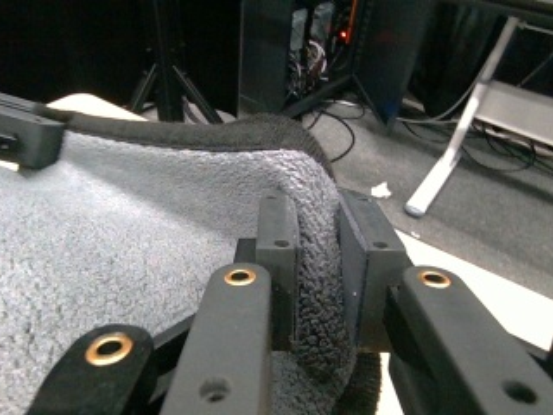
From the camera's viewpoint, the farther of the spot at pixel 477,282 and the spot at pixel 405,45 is the spot at pixel 405,45.
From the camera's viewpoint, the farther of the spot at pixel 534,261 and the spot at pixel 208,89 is the spot at pixel 208,89.
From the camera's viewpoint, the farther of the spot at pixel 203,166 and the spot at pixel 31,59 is the spot at pixel 31,59.
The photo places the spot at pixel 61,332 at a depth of 0.10 meters.
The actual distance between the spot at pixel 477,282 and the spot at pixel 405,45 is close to 1.22 meters.
